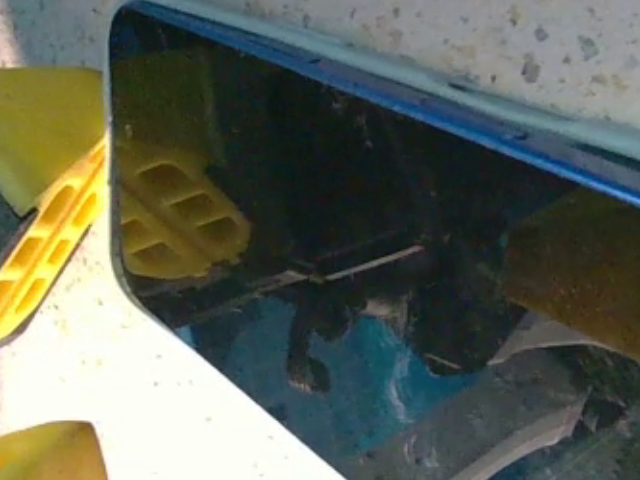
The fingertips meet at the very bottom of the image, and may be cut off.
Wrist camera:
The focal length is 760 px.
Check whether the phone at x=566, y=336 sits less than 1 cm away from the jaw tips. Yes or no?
No

